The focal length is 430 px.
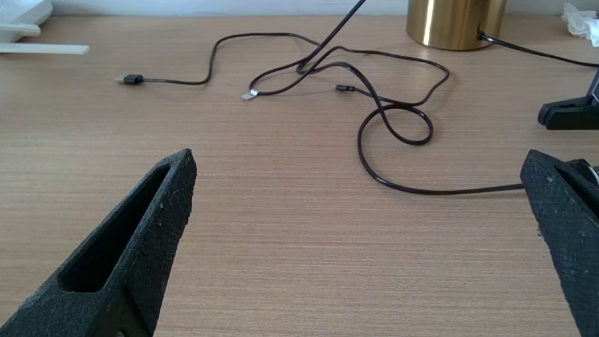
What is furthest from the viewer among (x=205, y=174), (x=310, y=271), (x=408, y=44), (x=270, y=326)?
(x=408, y=44)

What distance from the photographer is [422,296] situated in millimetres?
261

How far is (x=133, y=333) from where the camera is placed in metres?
0.080

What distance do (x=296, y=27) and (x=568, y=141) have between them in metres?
0.362

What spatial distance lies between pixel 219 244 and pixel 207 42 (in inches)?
13.23

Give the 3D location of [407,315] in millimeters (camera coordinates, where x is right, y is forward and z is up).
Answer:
(66, 252, -89)

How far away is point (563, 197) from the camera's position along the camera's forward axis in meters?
0.095

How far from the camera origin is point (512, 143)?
0.370 m

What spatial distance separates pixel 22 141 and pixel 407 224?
364 millimetres

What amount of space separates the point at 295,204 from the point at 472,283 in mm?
139

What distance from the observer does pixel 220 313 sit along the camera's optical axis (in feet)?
0.863

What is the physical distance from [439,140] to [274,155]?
148mm

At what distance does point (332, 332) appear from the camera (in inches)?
9.76

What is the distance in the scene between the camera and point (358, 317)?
25.4 centimetres

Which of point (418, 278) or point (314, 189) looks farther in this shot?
point (314, 189)

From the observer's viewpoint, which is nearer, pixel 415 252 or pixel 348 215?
pixel 415 252

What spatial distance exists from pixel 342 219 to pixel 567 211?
225 mm

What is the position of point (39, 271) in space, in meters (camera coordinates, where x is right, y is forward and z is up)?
(-0.177, 0.299, -0.071)

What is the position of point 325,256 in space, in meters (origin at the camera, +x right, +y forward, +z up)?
(0.018, 0.290, -0.060)

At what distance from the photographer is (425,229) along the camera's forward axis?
302 mm

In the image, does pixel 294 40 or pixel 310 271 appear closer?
pixel 310 271

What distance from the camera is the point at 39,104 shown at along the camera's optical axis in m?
0.466

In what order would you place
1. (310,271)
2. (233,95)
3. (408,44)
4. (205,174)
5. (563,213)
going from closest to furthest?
(563,213)
(310,271)
(205,174)
(233,95)
(408,44)
